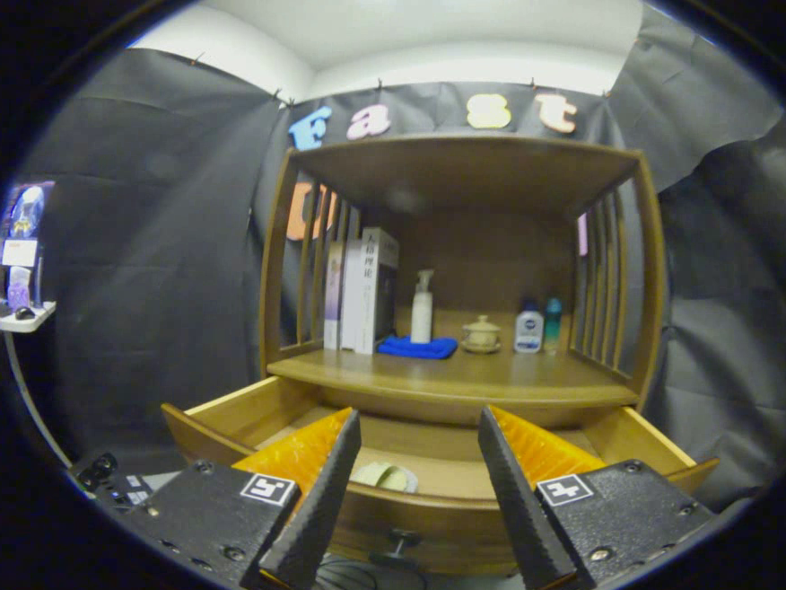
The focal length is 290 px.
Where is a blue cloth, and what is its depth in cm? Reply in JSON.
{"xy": [396, 345], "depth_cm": 54.3}
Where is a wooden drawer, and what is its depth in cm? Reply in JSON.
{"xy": [224, 428], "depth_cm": 24.3}
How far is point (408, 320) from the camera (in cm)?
68.4
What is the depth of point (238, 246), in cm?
104.6
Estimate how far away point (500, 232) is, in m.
0.651
